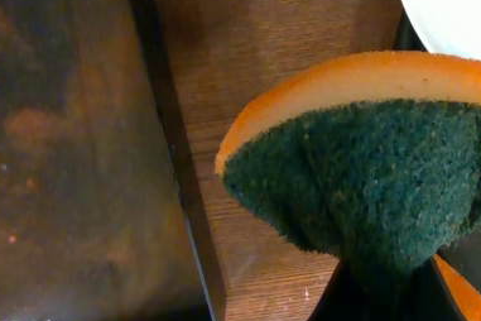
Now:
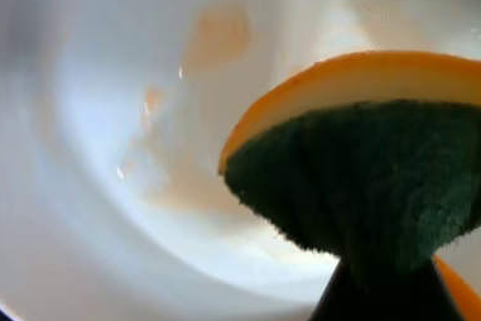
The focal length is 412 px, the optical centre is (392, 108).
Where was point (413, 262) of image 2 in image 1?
on the gripper
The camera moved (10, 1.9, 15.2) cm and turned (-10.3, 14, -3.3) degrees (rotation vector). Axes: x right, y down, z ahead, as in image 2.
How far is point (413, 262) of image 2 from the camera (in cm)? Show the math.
Match in image 1: it moves with the camera, so can't triangulate
Estimated depth ≈ 7.3 cm
